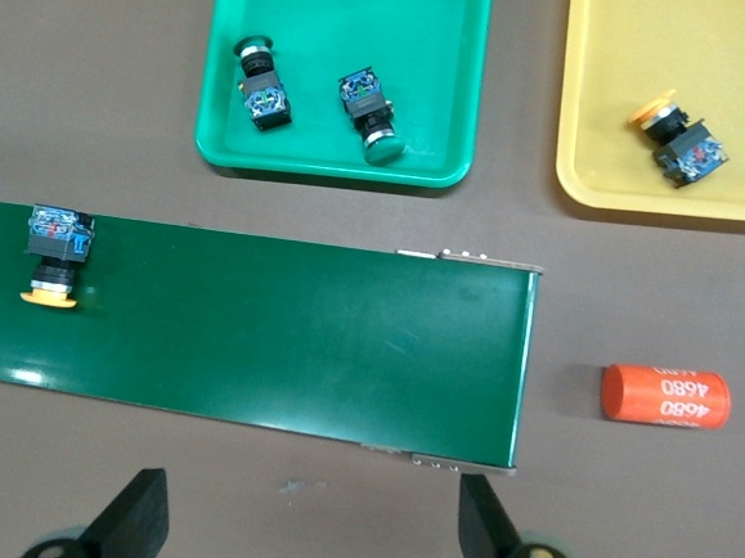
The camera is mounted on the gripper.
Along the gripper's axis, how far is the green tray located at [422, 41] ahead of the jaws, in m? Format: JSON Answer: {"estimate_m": 0.334}
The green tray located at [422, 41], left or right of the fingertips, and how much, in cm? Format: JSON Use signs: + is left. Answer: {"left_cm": -8.2}
